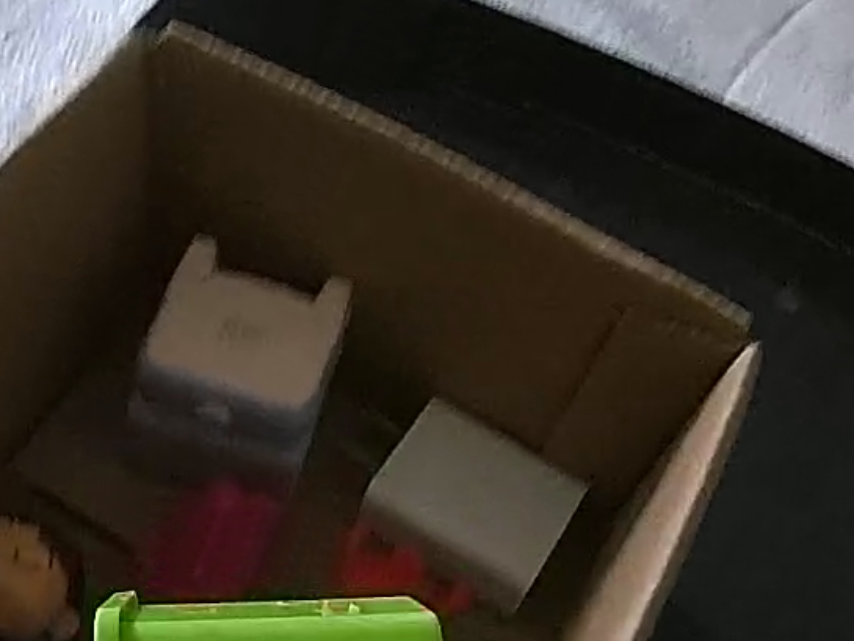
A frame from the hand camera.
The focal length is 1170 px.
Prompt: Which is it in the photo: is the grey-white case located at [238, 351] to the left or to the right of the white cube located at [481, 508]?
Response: left

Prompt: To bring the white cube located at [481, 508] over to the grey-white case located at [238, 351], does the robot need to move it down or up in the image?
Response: up

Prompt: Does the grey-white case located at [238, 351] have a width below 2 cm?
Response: no

